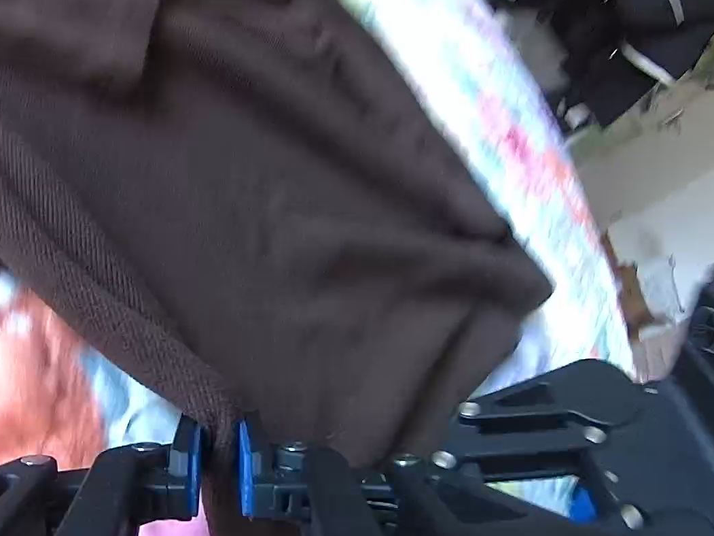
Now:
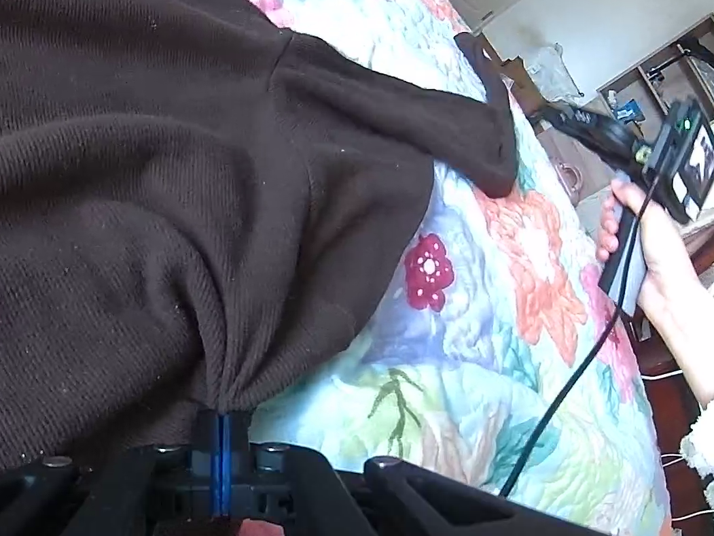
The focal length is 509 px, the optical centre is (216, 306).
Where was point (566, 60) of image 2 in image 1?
[676, 275]
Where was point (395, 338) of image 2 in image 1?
hidden
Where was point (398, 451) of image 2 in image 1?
hidden
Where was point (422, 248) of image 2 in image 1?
hidden
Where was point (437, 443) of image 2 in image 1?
hidden
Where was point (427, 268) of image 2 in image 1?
hidden
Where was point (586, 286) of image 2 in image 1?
hidden
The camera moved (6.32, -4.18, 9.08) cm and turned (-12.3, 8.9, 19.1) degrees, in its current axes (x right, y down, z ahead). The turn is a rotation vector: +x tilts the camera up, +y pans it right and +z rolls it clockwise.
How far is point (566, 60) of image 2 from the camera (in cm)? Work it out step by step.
Same point in image 1: (676, 275)
Lens distortion: too large to triangulate
Estimated depth ~ 230.7 cm
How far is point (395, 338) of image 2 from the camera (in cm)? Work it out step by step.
Same point in image 1: hidden, so can't triangulate
Estimated depth ~ 24.0 cm
